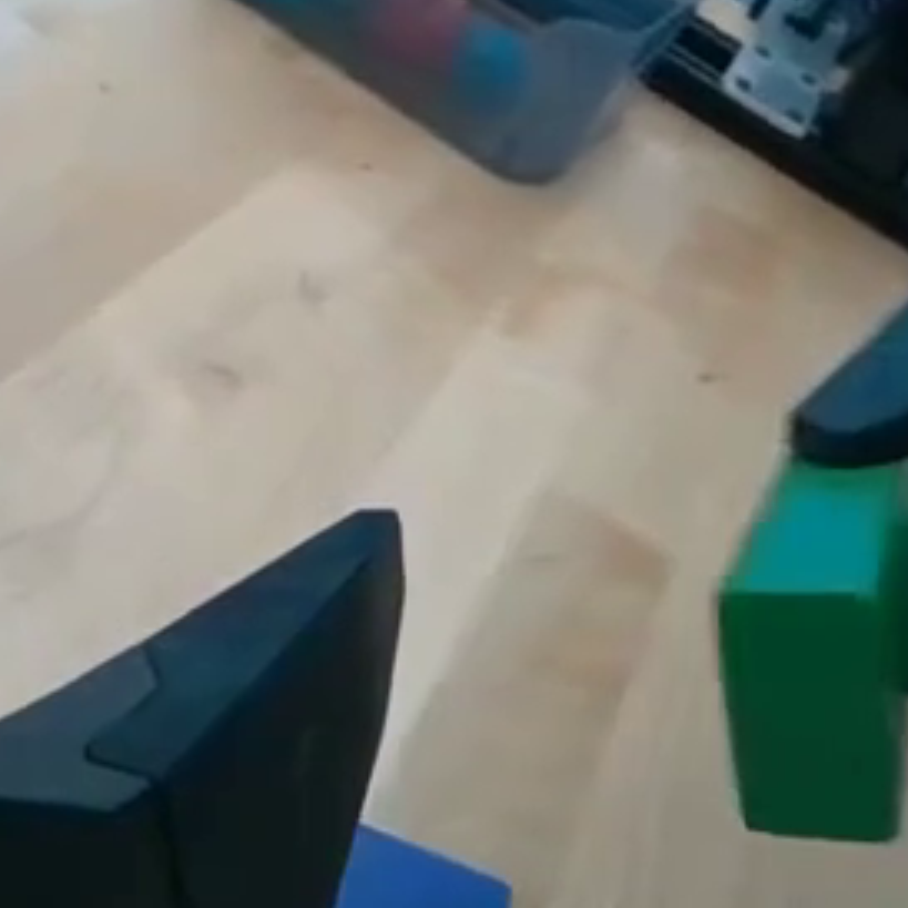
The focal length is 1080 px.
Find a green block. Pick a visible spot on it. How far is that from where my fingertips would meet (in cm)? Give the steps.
Where the fingertips would meet: at (667, 575), depth ≈ 11.0 cm
Green block: at (819, 590), depth ≈ 9.6 cm
Ahead = object depth - fingertip depth = 9.6 - 11.0 = -1.4 cm
Right of the fingertips ≈ 1.2 cm
Down from the fingertips ≈ -0.1 cm
Total distance = √(ahead² + right² + down²) = √((-1.4)² + 1.2² + (-0.1)²) = 1.8 cm
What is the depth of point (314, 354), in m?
0.34
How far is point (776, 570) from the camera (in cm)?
10.1
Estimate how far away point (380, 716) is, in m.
0.10
